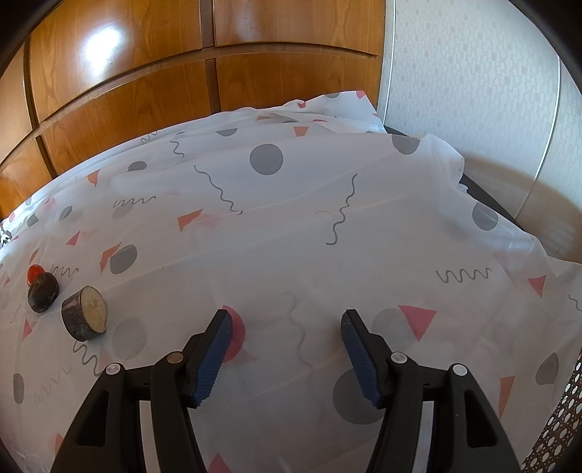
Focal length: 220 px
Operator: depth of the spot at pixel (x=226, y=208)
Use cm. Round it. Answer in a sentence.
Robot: Measured from the camera, the spot at pixel (x=226, y=208) is 19 cm away.
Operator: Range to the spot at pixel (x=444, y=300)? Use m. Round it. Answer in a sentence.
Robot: Along the camera's viewing axis, the spot at pixel (x=444, y=300) is 0.12 m out.
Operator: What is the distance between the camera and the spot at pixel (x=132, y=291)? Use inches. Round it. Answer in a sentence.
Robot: The depth of the spot at pixel (x=132, y=291) is 5 in.
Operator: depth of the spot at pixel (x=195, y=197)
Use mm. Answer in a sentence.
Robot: The depth of the spot at pixel (x=195, y=197) is 205 mm.
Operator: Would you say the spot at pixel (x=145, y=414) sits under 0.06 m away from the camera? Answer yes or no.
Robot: No.
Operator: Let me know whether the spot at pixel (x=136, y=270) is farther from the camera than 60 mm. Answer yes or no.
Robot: Yes.
